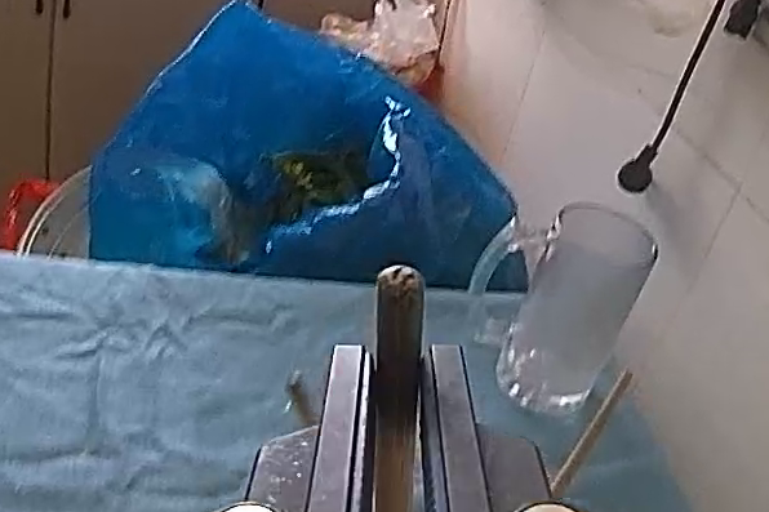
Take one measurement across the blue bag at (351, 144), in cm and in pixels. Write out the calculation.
Actual span ≈ 39.4 cm
Edge pixels: (120, 126), (477, 155)
Apparent span = √((477 − 120)² + (155 − 126)²) = 358 px
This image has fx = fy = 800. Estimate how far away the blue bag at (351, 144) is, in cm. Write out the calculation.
Distance from the camera = focal length × actual span ÷ apparent span = 800 × 39.4 ÷ 358 = 88.0 cm
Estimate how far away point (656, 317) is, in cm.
77.8
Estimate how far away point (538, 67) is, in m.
1.07
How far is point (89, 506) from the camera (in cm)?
41.8
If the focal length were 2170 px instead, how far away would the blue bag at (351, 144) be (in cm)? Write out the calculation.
Distance from the camera = focal length × actual span ÷ apparent span = 2170 × 39.4 ÷ 358 = 238.8 cm
